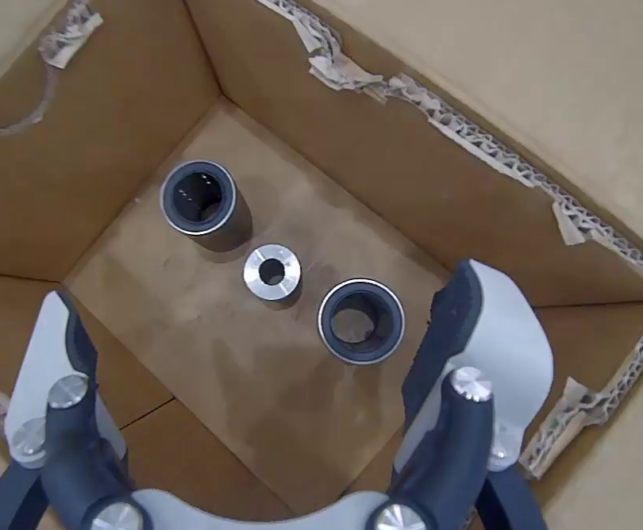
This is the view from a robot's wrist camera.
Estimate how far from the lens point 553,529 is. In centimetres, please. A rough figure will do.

Roughly 14cm.

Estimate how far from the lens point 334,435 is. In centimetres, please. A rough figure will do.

Roughly 28cm.

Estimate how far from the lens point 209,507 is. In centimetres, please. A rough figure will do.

Roughly 20cm.

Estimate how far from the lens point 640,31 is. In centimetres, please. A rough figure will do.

Roughly 14cm.

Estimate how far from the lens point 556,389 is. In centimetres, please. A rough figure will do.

Roughly 17cm.

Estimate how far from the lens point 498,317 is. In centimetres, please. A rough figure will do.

Roughly 8cm.

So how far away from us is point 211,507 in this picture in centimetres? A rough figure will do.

Approximately 20cm.

